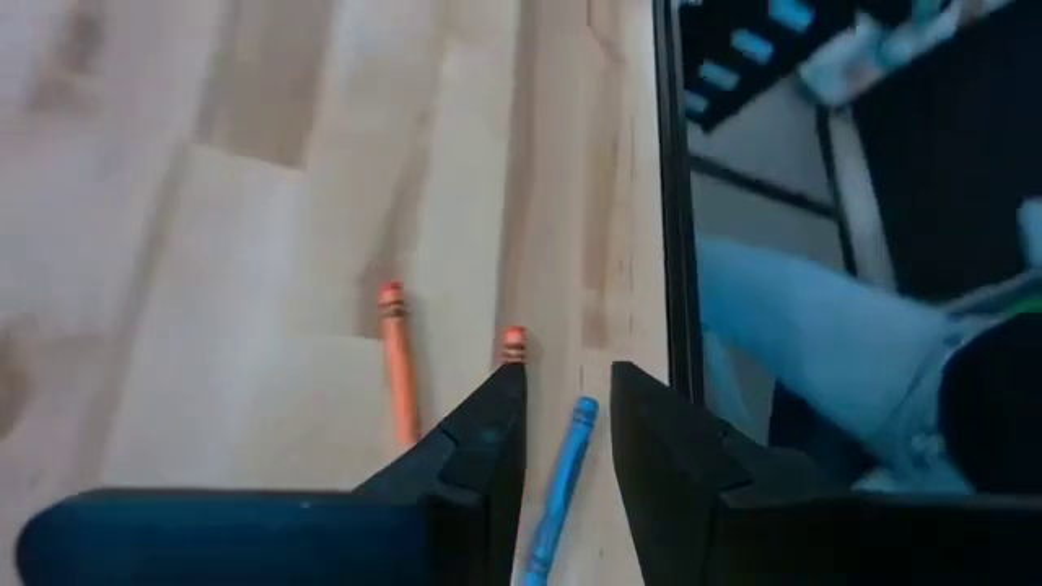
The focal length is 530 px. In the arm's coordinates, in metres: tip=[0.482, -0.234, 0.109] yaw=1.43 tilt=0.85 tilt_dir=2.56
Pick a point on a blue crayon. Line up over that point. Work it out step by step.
Blue crayon: at (564, 464)
Going straight down, the gripper lands at: (424, 450)
Gap right in the picture ≈ 0.058 m
Gap up in the picture ≈ -0.004 m
Picture right, in the arm's axes = (cos(yaw), sin(yaw)) = (cos(1.43), sin(1.43)) = (0.140, 0.990)
Picture up, in the arm's axes = (-sin(yaw), cos(yaw)) = (-0.990, 0.140)
Move = gap right * picture right + gap up * picture up = 0.058 * (0.140, 0.990) + (-0.004) * (-0.990, 0.140) = (0.012, 0.057) m
Goal = tip + move = (0.482, -0.234) + (0.012, 0.057) = (0.494, -0.177) m
Length of the move = sqrt(0.012^2 + 0.057^2) = 0.058 m
Lined up before moving (within 0.02 m)? 0.058 >= 0.02, so no
